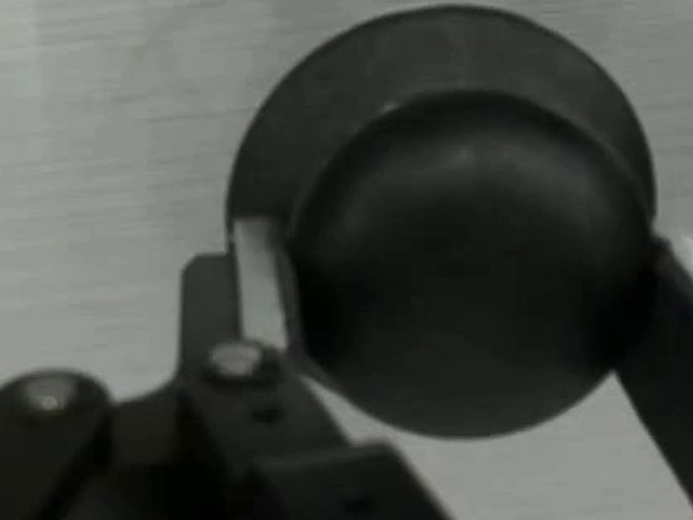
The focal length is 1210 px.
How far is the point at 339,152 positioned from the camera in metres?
0.155

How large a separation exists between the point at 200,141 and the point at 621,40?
0.383ft

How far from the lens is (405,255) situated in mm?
154

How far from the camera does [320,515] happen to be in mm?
98

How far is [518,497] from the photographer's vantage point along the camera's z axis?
37.6 cm

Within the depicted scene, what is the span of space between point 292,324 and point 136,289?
0.707 ft

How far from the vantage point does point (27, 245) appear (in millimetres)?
341

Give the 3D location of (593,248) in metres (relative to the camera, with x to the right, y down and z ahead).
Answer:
(0.030, -0.002, 0.154)

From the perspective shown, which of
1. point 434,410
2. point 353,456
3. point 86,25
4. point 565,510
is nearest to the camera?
point 353,456

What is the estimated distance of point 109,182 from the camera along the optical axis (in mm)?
335

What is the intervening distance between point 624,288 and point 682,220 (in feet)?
0.653

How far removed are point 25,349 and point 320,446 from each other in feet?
0.833

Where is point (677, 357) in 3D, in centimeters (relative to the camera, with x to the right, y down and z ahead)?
(4.0, 1.2, 15.5)

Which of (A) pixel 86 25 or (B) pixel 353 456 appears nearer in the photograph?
(B) pixel 353 456

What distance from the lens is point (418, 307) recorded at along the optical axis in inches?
6.12

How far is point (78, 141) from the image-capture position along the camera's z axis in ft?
1.087

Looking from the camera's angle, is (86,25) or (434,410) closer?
(434,410)

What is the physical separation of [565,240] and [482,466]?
0.746 ft

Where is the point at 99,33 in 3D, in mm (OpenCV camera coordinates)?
(-67, -62, 321)

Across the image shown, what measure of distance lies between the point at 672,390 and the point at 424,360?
30 mm

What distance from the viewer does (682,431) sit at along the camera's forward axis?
0.506ft

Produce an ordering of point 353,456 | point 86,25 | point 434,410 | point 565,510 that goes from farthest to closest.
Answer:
point 565,510, point 86,25, point 434,410, point 353,456
